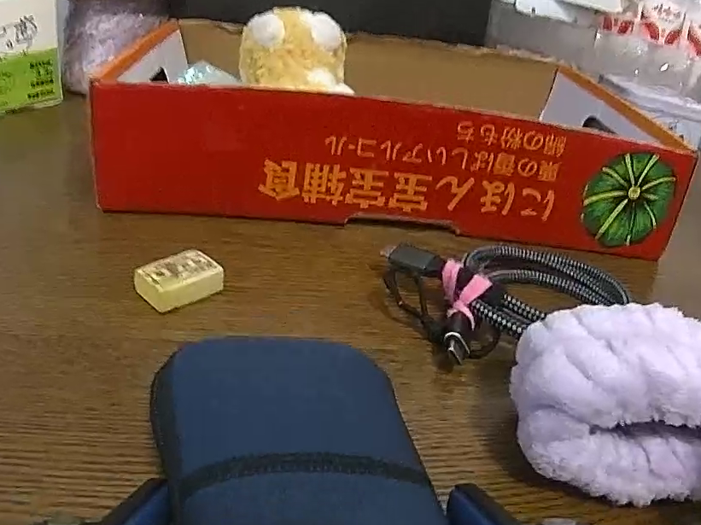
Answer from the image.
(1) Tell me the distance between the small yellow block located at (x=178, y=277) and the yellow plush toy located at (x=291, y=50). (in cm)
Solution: ~15.4 centimeters
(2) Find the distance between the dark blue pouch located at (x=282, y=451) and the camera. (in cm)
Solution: ~14.4 centimeters
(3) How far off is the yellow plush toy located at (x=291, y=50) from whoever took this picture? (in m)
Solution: ~0.319 meters
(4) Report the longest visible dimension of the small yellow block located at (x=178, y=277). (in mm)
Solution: ~36 millimeters
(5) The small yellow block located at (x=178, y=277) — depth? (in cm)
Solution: ~24.9 centimeters
